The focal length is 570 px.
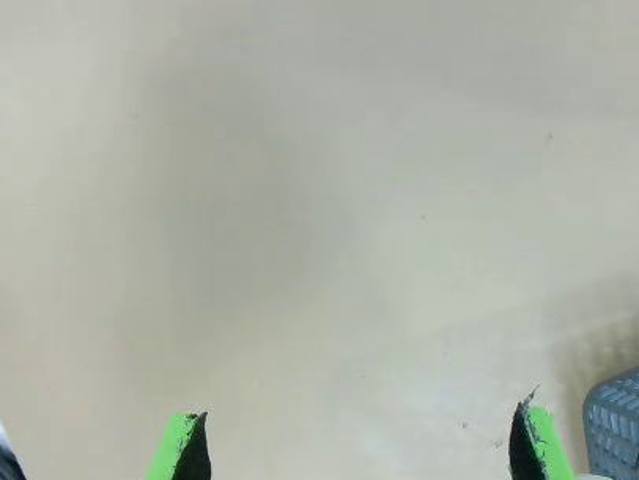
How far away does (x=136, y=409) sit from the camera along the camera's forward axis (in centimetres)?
31.9

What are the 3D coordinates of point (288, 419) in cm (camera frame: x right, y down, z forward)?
(-1.9, 10.5, 32.3)

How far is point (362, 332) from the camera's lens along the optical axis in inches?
12.85

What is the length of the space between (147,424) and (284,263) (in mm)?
127

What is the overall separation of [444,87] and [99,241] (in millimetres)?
226

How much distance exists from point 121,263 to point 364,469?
18.9 cm

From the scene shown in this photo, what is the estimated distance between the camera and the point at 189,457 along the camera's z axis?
11.6 cm

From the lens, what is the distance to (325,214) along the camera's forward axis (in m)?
0.327

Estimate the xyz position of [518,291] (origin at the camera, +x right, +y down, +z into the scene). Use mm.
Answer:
(121, 31, 332)

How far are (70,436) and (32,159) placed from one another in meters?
0.171

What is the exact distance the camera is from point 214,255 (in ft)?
1.063

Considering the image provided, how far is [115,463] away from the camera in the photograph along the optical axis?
0.318 metres

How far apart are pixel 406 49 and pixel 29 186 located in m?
0.246

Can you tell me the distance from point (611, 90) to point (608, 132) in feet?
0.100

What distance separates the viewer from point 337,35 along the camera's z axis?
330 mm

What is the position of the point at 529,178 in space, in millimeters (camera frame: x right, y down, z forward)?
(129, -39, 333)

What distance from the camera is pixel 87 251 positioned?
1.053ft

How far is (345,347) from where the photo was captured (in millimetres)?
326
